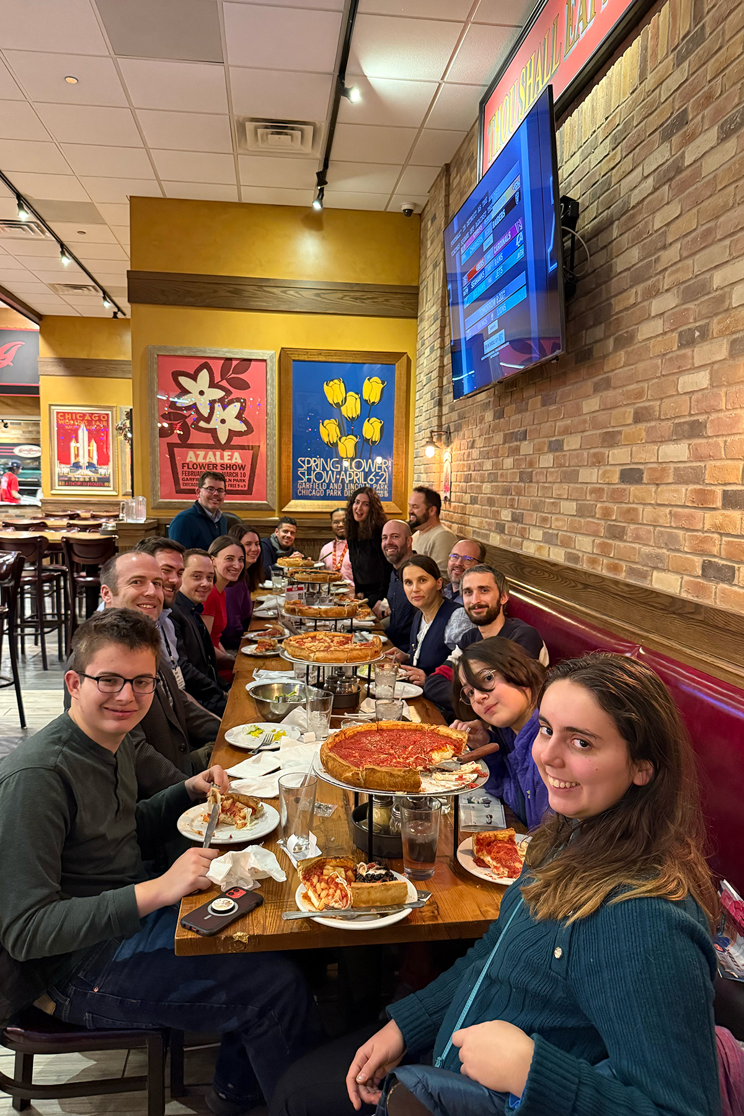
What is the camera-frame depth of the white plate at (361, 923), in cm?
124.0
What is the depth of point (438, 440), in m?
5.781
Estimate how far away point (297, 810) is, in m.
1.469
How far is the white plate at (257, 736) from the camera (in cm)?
209.2
